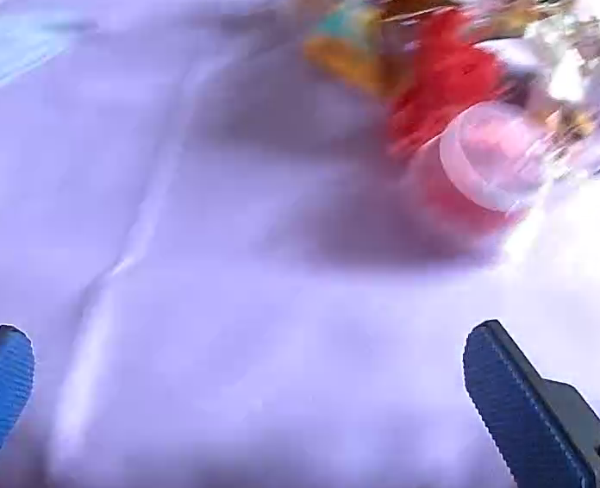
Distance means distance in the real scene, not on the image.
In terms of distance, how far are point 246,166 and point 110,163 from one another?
6.3cm

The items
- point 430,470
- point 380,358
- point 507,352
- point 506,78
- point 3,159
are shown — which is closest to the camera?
point 507,352

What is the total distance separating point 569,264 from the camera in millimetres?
185

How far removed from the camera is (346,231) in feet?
0.650

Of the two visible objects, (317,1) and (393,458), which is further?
(317,1)

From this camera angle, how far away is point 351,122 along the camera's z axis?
25.0 cm

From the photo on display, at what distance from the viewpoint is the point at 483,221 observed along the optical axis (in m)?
0.174

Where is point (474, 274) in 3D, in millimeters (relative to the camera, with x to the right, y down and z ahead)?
(62, 12, 181)

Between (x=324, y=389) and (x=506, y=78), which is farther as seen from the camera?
(x=506, y=78)

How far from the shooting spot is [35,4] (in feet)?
1.247

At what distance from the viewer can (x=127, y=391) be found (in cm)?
14.1

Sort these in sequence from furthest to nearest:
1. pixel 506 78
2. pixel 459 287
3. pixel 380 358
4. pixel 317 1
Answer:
pixel 317 1
pixel 506 78
pixel 459 287
pixel 380 358

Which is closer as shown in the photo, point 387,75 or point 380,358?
point 380,358

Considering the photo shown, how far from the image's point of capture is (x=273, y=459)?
13.1 cm

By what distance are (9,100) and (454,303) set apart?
0.264 meters

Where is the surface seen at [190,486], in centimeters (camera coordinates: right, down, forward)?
(-2.7, 6.4, 12.6)

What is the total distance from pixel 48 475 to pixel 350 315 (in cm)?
10.2

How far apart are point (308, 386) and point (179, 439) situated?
3.8cm

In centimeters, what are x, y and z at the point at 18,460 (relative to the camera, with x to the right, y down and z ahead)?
(-7.7, 6.4, 12.6)

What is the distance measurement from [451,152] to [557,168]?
0.230 ft

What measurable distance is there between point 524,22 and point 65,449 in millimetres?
230

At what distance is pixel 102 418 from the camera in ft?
0.444

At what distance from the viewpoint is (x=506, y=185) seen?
170 mm
